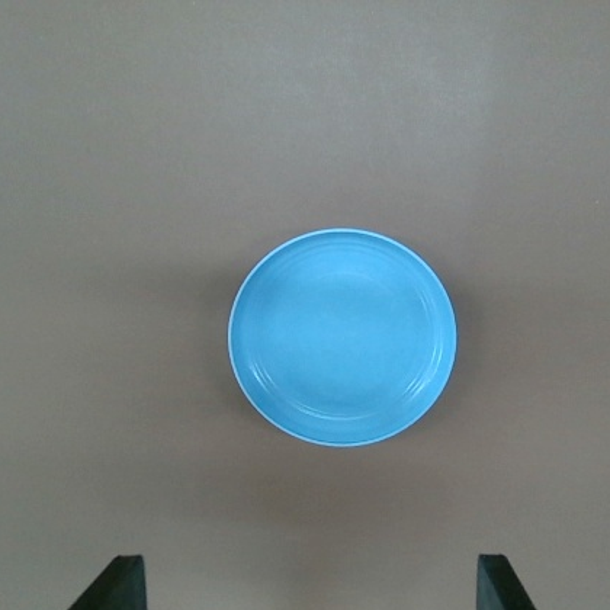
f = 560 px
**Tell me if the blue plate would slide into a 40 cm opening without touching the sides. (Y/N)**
Y

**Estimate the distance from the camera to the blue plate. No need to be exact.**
50 cm

